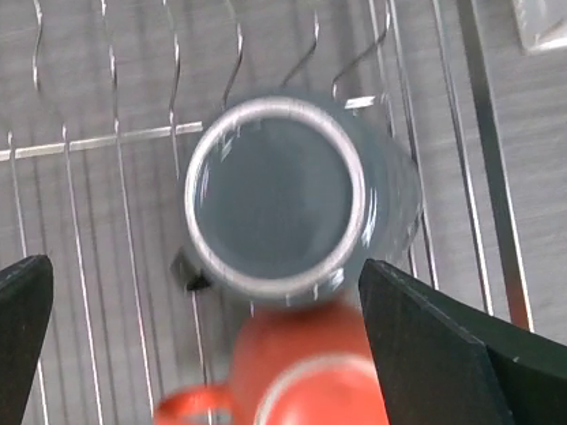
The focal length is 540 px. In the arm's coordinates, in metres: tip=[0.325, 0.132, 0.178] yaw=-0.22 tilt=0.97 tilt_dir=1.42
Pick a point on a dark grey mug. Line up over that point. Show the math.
Dark grey mug: pixel (300, 194)
Going straight down, the gripper lands at: (220, 268)
Error right in the picture ≈ 0.030 m
Error up in the picture ≈ 0.027 m
Picture right, in the arm's axes = (cos(yaw), sin(yaw)) = (cos(-0.22), sin(-0.22)) = (0.976, -0.218)
Picture up, in the arm's axes = (-sin(yaw), cos(yaw)) = (0.218, 0.976)
Move = error right · picture right + error up · picture up = 0.030 · (0.976, -0.218) + 0.027 · (0.218, 0.976) = (0.035, 0.020) m
Target = tip + move = (0.325, 0.132) + (0.035, 0.020) = (0.360, 0.152) m
Distance to move = √(0.035² + 0.020²) = 0.040 m
Lined up before the move (within 0.02 m)? 0.040 ≥ 0.02, so no
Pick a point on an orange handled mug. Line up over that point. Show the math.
Orange handled mug: pixel (300, 395)
Going straight down, the gripper lands at: (220, 268)
Error right in the picture ≈ 0.029 m
Error up in the picture ≈ -0.042 m
Picture right, in the arm's axes = (cos(yaw), sin(yaw)) = (cos(-0.22), sin(-0.22)) = (0.976, -0.218)
Picture up, in the arm's axes = (-sin(yaw), cos(yaw)) = (0.218, 0.976)
Move = error right · picture right + error up · picture up = 0.029 · (0.976, -0.218) + (-0.042) · (0.218, 0.976) = (0.019, -0.047) m
Target = tip + move = (0.325, 0.132) + (0.019, -0.047) = (0.344, 0.085) m
Distance to move = √(0.019² + (-0.047)²) = 0.051 m
Lined up before the move (within 0.02 m)? 0.051 ≥ 0.02, so no
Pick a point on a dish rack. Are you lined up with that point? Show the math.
Dish rack: pixel (34, 78)
Going straight down, the gripper lands at: (220, 268)
Error right in the picture ≈ -0.123 m
Error up in the picture ≈ 0.113 m
Picture right, in the arm's axes = (cos(yaw), sin(yaw)) = (cos(-0.22), sin(-0.22)) = (0.976, -0.218)
Picture up, in the arm's axes = (-sin(yaw), cos(yaw)) = (0.218, 0.976)
Move = error right · picture right + error up · picture up = -0.123 · (0.976, -0.218) + 0.113 · (0.218, 0.976) = (-0.095, 0.137) m
Target = tip + move = (0.325, 0.132) + (-0.095, 0.137) = (0.230, 0.269) m
Distance to move = √((-0.095)² + 0.137²) = 0.167 m
Lined up (within 0.02 m)? 0.167 ≥ 0.02, so no
